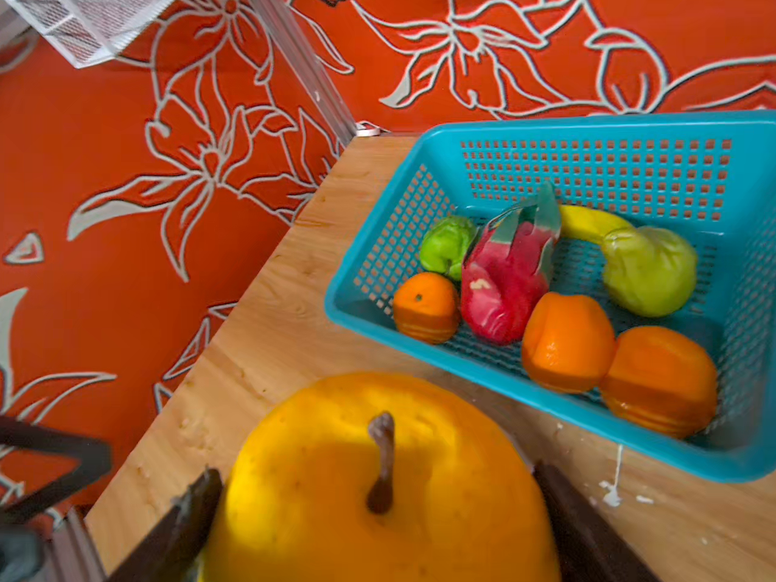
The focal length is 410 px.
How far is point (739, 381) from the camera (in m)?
0.262
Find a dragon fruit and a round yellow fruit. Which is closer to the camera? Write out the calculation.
Dragon fruit: pixel (509, 263), depth: about 36.7 cm
Round yellow fruit: pixel (310, 563), depth: about 6.6 cm
Comparison: 6.6 < 36.7
Answer: round yellow fruit
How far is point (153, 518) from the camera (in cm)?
50.6
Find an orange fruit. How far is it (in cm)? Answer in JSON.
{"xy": [428, 297], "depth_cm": 42.8}
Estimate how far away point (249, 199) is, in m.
0.719
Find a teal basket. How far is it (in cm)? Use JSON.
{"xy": [724, 178], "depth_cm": 34.6}
